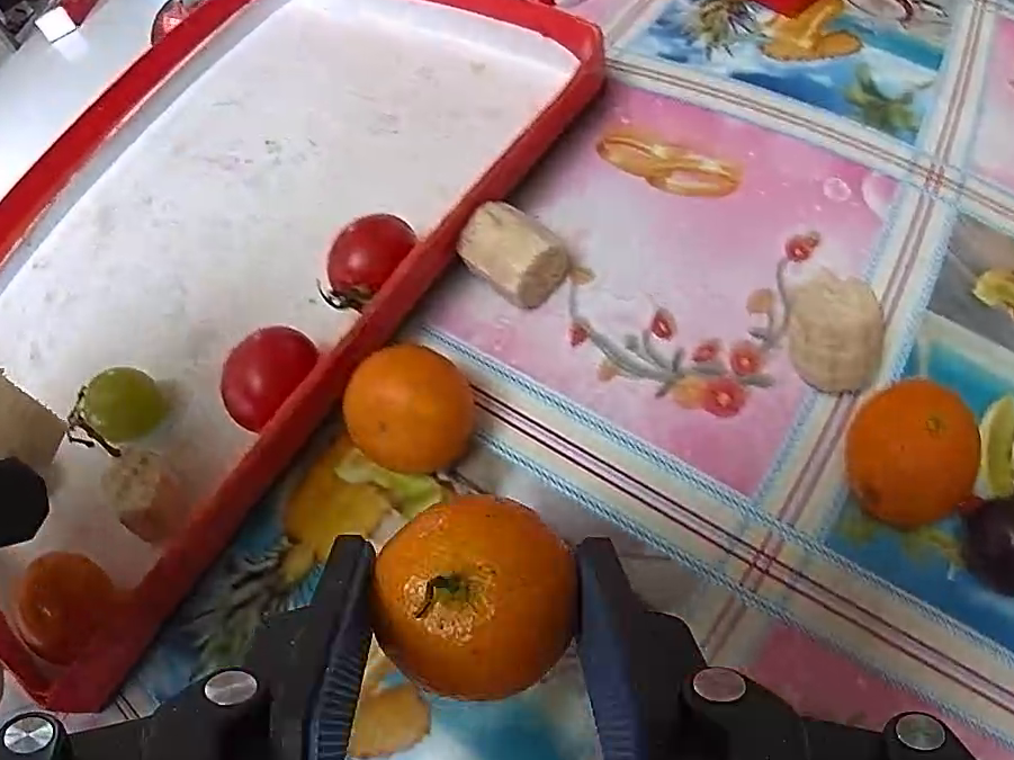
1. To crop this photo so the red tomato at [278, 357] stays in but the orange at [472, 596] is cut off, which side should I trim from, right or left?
right
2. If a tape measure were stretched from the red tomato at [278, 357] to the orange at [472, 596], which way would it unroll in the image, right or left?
right
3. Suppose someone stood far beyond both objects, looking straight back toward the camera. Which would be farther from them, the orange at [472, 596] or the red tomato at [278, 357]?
the orange
